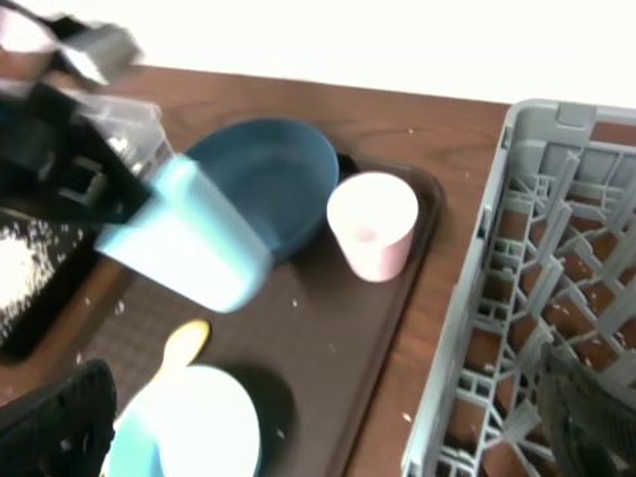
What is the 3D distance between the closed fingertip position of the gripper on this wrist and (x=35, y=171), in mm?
209

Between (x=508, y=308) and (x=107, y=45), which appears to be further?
(x=508, y=308)

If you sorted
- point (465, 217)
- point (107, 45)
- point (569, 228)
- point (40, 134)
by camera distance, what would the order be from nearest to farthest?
point (40, 134) → point (107, 45) → point (569, 228) → point (465, 217)

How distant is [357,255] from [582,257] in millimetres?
203

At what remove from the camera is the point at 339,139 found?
0.539m

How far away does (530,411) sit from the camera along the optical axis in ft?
0.980

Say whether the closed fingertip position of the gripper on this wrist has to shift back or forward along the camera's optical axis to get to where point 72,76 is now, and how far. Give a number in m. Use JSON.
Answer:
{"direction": "forward", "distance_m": 0.160}

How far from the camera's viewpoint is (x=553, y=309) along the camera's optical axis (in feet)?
1.194

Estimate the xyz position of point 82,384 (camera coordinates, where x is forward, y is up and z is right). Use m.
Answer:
(0.084, -0.029, -0.046)

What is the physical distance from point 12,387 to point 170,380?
0.188 metres

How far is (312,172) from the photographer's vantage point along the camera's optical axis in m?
0.492

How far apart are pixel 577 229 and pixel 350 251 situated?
0.722ft

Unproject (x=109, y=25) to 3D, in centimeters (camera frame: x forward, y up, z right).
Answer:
(26.5, 13.3, -13.0)

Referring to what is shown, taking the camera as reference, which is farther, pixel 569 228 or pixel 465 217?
pixel 465 217

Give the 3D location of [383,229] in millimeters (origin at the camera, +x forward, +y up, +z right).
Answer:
(405, 8, 62)

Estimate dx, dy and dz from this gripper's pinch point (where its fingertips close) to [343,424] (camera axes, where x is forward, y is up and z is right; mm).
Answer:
(253, -116, 21)

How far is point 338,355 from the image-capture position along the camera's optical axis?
38.1 cm

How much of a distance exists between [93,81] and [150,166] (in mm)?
240

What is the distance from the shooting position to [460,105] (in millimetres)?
535

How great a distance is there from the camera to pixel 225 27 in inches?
23.73

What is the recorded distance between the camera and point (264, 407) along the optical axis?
36.7 cm

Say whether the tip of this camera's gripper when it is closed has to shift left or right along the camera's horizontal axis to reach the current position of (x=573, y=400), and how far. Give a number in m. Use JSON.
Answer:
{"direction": "right", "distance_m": 0.050}

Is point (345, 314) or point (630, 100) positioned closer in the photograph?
point (345, 314)

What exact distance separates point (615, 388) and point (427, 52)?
508 millimetres

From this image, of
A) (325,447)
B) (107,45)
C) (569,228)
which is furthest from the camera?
(569,228)

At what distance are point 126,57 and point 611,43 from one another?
17.73 inches

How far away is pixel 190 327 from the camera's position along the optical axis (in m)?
0.419
